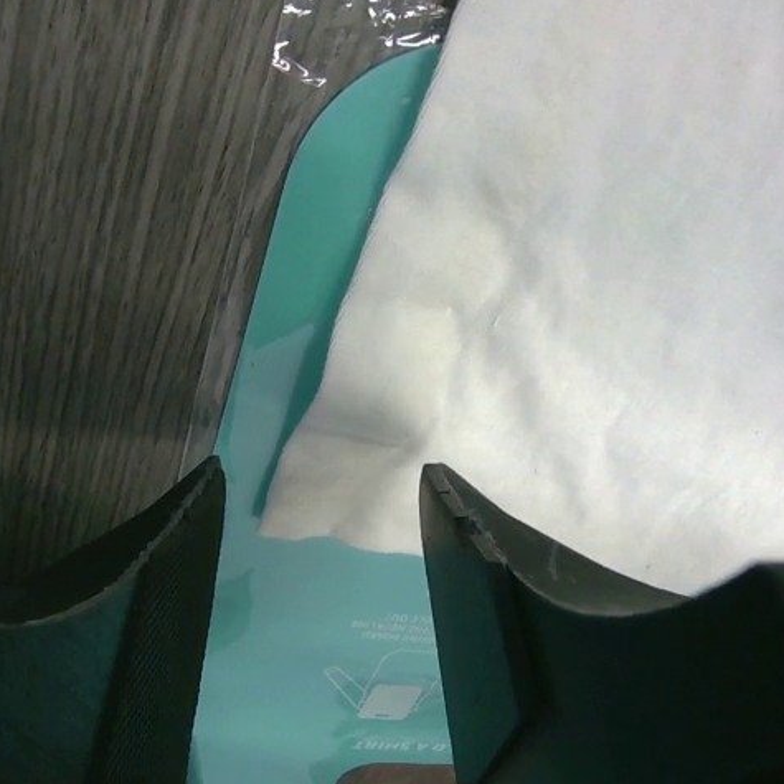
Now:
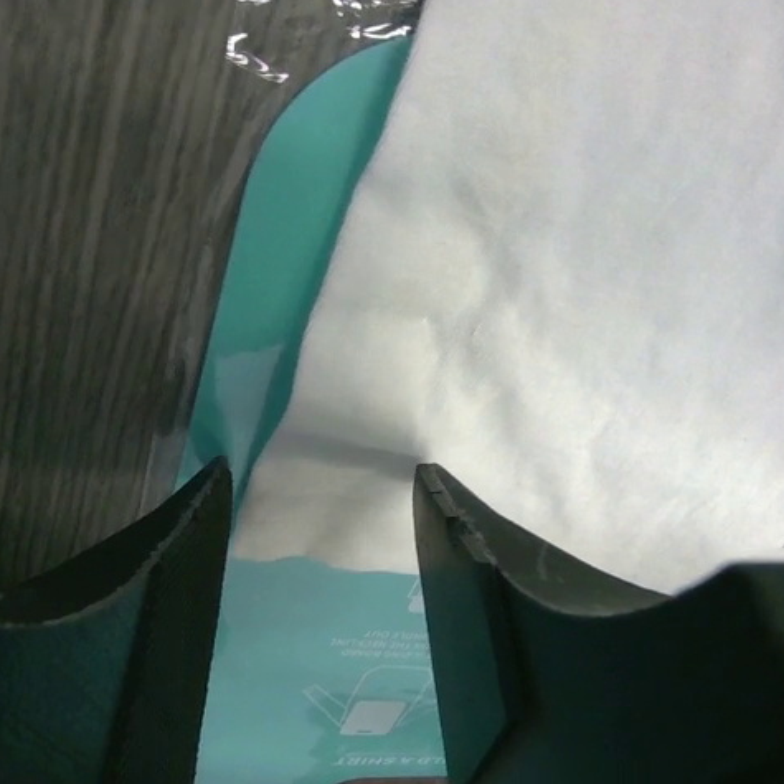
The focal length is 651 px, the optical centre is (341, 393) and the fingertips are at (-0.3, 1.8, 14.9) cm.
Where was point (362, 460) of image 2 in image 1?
[387, 444]
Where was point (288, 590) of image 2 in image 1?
[313, 569]
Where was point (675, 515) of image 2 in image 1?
[688, 506]
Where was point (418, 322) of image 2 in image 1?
[442, 312]
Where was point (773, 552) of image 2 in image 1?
out of view
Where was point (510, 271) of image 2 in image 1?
[530, 264]
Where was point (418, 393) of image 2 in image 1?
[441, 380]
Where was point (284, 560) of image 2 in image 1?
[310, 539]
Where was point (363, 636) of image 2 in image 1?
[383, 619]
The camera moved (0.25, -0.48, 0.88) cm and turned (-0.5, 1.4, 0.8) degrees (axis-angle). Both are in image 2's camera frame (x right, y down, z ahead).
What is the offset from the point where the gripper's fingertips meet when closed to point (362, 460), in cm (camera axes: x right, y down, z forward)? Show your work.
Match in image 1: (387, 444)
Lens distortion: small
Corrected for the turn = (387, 444) rotated by (0.5, -1.4, -0.8) degrees = (372, 438)
Parallax in y = 438 - 460 = -22 px
Pixels from centre = 438 - 393 = 45 px
Depth = (focal length * move down - pixels from centre * move ahead) / parallax = (651 * (-0.48) - 45 * 0.88) / (-22) = (-312.48 - 39.6) / (-22) = -352.08 / (-22) = 16.0 cm
Right of the camera = (x - centre x) * depth / focal length = (362 - 341) * 16.0 / 651 = 0.5 cm
Down from the camera = (y - centre y) * depth / focal length = (460 - 393) * 16.0 / 651 = 1.6 cm
From the fingertips = (right, down, depth) - fingertips = (0.5, 1.6, 16.0) - (-0.3, 1.8, 14.9) = (0.8, -0.2, 1.1) cm
Between the fingers? maybe
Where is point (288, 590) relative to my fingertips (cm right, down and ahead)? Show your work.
Match in image 1: (313, 569)
Lens distortion: small
Corrected for the turn = (313, 569) rotated by (0.5, -1.4, -0.8) degrees = (300, 564)
Parallax in y = 564 - 590 = -26 px
Pixels from centre = 564 - 393 = 171 px
Depth = (focal length * move down - pixels from centre * move ahead) / parallax = (651 * (-0.48) - 171 * 0.88) / (-26) = (-312.48 - 150.48) / (-26) = -462.96 / (-26) = 17.8 cm
Right of the camera = (x - centre x) * depth / focal length = (288 - 341) * 17.8 / 651 = -1.4 cm
Down from the camera = (y - centre y) * depth / focal length = (590 - 393) * 17.8 / 651 = 5.4 cm
From the fingertips = (right, down, depth) - fingertips = (-1.4, 5.4, 17.8) - (-0.3, 1.8, 14.9) = (-1.1, 3.6, 2.9) cm
Between the fingers? no
